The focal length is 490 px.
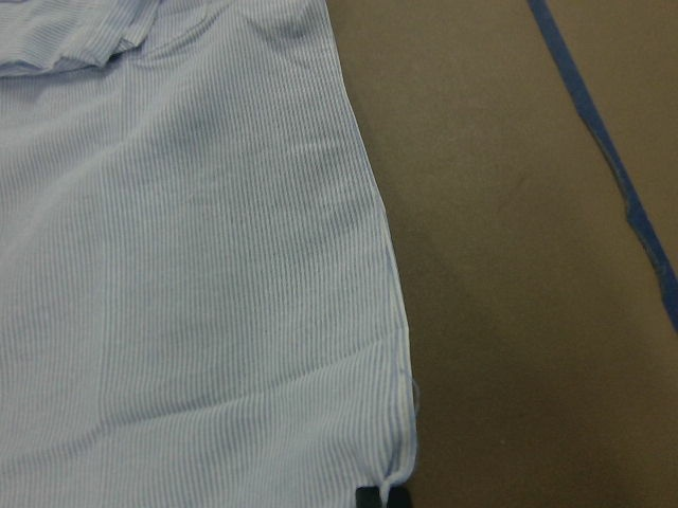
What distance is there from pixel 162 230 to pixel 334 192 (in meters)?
0.099

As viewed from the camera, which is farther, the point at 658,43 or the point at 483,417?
the point at 658,43

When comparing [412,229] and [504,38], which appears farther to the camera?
[504,38]

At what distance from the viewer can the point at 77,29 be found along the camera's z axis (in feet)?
1.119

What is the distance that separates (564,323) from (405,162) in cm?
11.5

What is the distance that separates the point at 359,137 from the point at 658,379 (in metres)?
0.186

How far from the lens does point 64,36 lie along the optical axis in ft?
1.123

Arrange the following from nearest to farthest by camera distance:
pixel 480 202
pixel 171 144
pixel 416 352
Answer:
1. pixel 416 352
2. pixel 480 202
3. pixel 171 144

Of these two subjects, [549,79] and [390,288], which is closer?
[390,288]

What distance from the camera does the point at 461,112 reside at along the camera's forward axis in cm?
27.4

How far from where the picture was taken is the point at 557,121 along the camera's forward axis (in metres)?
0.262

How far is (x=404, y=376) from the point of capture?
0.195 meters

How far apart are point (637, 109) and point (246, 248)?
0.219m

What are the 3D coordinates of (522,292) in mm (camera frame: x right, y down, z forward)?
(85, 19, 230)

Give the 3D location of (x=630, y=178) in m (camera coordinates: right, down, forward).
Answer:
(0.144, -0.037, 0.243)

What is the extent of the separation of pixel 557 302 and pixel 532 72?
135 mm

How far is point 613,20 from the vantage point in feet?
0.923

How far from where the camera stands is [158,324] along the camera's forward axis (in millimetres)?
253

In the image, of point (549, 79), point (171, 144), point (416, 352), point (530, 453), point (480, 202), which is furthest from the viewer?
point (171, 144)

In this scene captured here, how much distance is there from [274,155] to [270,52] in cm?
8.0

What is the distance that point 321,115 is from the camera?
0.945 feet

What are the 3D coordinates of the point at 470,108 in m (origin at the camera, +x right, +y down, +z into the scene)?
(0.073, -0.081, 0.275)

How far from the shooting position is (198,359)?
24.2 cm
